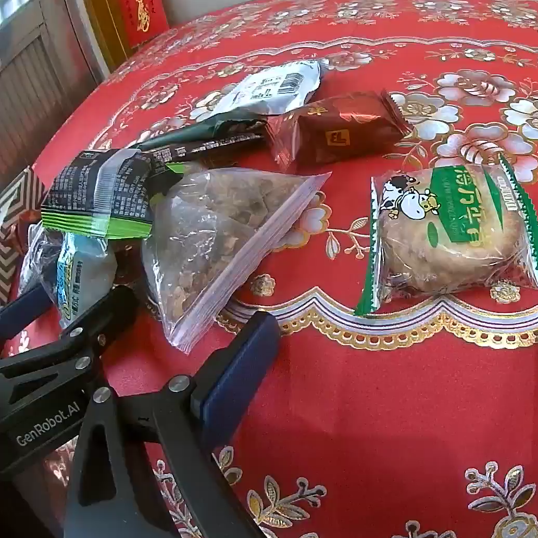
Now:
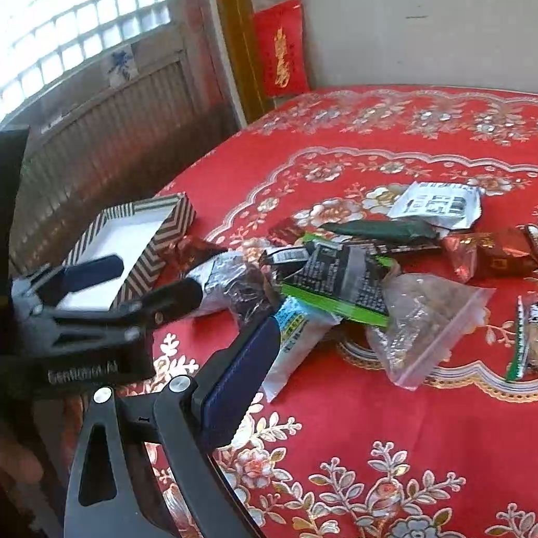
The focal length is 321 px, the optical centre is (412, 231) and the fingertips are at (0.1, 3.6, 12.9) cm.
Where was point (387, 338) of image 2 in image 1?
[160, 264]
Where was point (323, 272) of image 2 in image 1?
[74, 178]
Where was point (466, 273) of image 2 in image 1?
[287, 157]
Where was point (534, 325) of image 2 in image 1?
[388, 214]
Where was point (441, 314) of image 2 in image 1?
[243, 221]
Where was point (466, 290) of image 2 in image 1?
[289, 183]
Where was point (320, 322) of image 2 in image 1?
[92, 259]
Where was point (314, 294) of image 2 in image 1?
[68, 215]
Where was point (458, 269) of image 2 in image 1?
[277, 156]
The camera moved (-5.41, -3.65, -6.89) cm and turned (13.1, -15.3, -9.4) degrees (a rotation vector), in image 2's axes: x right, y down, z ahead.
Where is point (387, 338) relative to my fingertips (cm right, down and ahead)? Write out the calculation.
Match in image 1: (160, 264)
Lens distortion: too large to triangulate
Depth by eye ≈ 17.7 cm
Right of the camera ≈ -1.5 cm
Down from the camera ≈ 6.2 cm
Offset = (right, down, depth) - fingertips = (-1.5, 6.2, 17.7) - (0.1, 3.6, 12.9) = (-1.6, 2.6, 4.8) cm
Would the fingertips close on that exact spot? no
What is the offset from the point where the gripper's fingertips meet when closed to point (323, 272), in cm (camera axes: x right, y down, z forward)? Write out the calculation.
Match in image 1: (74, 178)
Lens distortion: too large to triangulate
Depth by eye ≈ 17.5 cm
Right of the camera ≈ -5.0 cm
Down from the camera ≈ 2.3 cm
Offset = (right, down, depth) - fingertips = (-5.0, 2.3, 17.5) - (0.1, 3.6, 12.9) = (-5.1, -1.3, 4.6) cm
Would the fingertips close on that exact spot? no
